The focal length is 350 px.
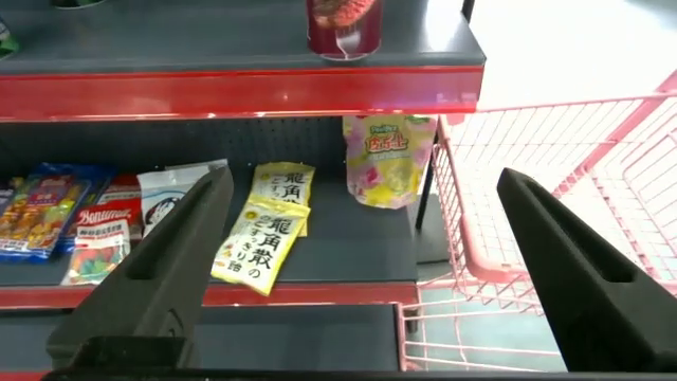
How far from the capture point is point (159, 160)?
0.790 meters

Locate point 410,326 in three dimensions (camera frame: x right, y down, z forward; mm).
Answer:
(203, 370, 945)

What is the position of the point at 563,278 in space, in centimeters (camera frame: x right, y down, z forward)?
(5.7, 2.2, 8.8)

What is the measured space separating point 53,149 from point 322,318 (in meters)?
0.758

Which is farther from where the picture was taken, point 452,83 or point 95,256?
point 95,256

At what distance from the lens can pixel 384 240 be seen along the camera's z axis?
68.0 cm

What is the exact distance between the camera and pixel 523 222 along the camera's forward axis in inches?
4.30

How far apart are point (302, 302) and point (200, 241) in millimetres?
572

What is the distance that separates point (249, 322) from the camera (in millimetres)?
945

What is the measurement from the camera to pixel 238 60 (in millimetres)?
293

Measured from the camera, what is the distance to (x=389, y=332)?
0.920 metres

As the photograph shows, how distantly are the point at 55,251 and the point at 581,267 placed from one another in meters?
0.840

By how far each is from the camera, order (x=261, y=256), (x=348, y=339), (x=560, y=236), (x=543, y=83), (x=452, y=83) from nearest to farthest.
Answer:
(x=560, y=236) → (x=452, y=83) → (x=261, y=256) → (x=348, y=339) → (x=543, y=83)

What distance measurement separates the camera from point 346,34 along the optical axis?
27.8 cm

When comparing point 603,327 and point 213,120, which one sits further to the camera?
point 213,120

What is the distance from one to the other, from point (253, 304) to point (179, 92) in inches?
16.68

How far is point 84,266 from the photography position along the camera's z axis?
63.3cm

